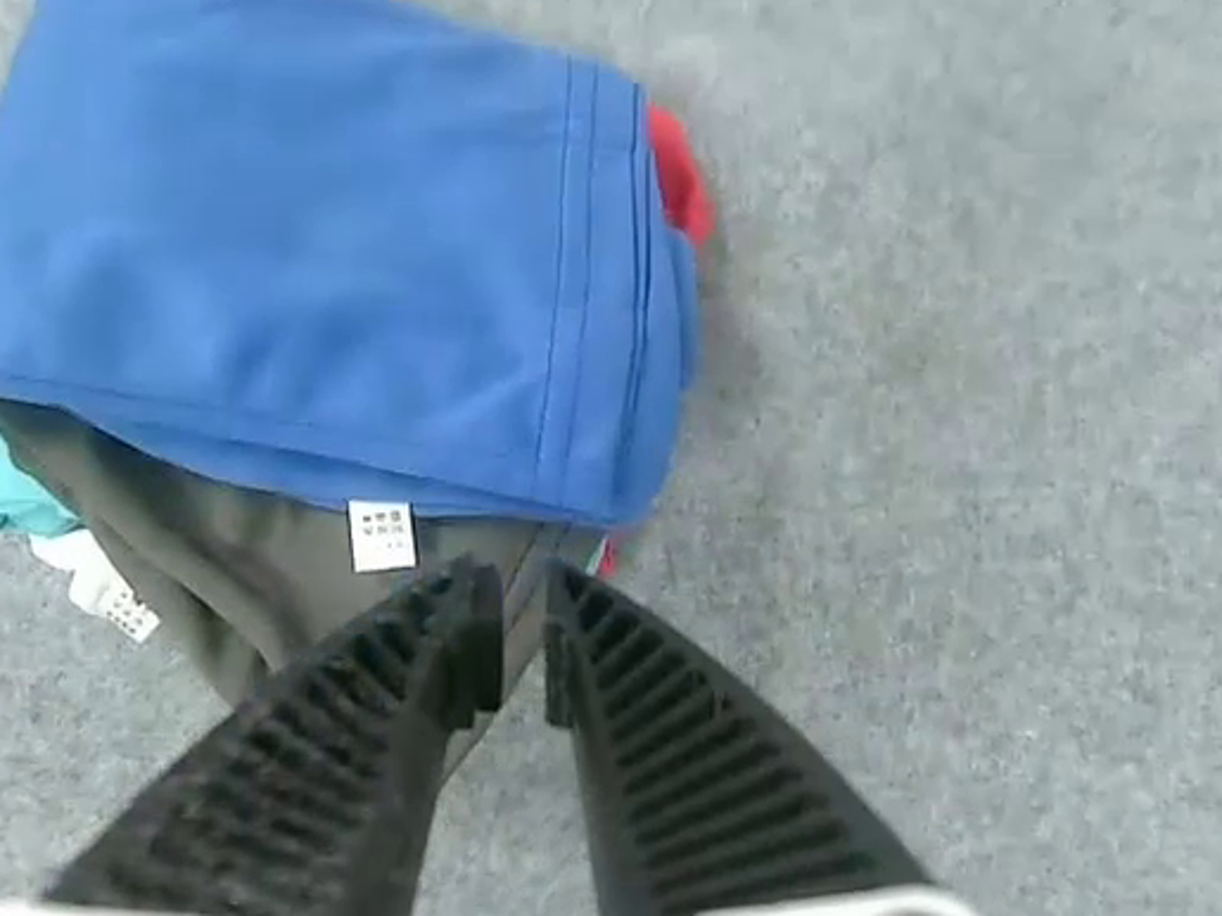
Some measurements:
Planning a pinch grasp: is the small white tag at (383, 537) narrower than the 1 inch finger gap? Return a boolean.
true
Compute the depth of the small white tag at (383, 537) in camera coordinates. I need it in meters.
0.252 meters
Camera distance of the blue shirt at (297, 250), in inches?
9.9 inches
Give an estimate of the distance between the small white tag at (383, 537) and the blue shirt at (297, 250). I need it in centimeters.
7.0 centimeters
